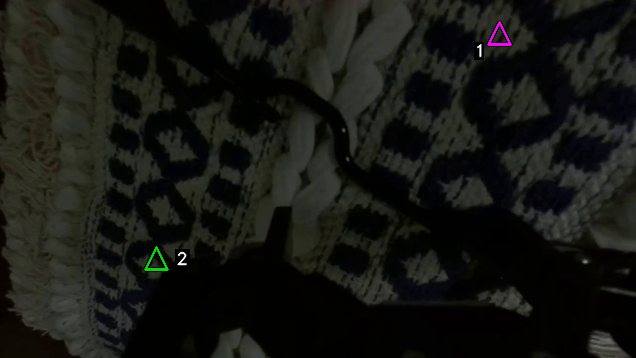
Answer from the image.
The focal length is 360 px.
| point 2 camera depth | 221 millimetres. |
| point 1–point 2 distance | 213 millimetres. |
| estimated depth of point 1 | 138 millimetres. |
